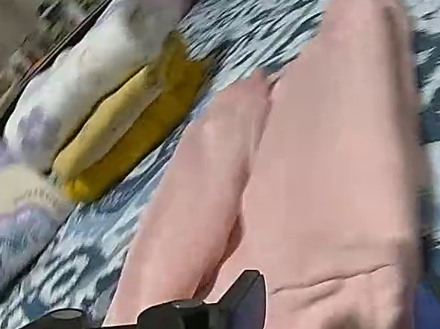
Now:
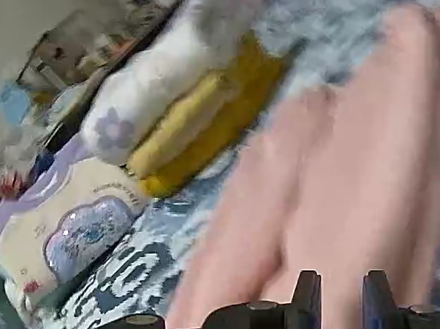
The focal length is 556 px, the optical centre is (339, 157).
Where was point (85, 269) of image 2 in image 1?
[9, 282]
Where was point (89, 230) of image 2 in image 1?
[11, 240]
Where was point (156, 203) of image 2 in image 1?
[82, 208]
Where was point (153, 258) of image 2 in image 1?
[83, 261]
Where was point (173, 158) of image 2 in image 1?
[99, 159]
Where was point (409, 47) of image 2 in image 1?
[356, 24]
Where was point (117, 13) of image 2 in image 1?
[31, 30]
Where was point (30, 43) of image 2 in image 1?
out of view
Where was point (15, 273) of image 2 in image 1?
out of view
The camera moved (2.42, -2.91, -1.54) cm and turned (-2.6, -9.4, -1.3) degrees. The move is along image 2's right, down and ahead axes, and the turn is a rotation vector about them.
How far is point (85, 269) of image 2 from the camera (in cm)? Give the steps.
Same point in image 1: (9, 282)
Lens distortion: too large to triangulate
Estimated depth ≈ 67.6 cm
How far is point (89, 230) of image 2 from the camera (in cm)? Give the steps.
Same point in image 1: (11, 240)
Lens distortion: too large to triangulate
Estimated depth ≈ 66.8 cm
